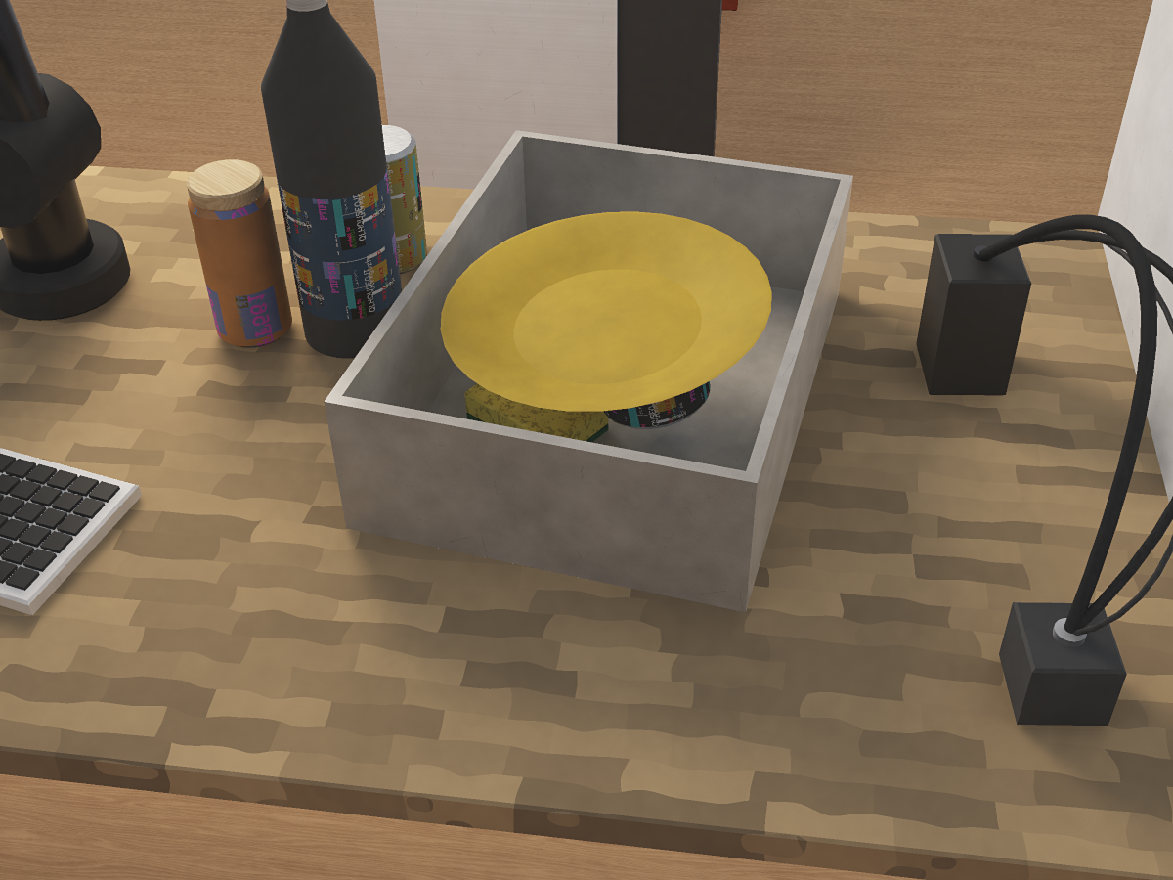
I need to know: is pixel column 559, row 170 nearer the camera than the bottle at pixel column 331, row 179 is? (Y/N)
N

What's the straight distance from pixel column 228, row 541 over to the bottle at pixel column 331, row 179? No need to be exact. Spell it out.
eleven inches

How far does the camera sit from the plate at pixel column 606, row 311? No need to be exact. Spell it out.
forty-two inches

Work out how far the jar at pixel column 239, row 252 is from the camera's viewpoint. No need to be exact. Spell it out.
forty-five inches

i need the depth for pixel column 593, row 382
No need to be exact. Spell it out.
forty inches

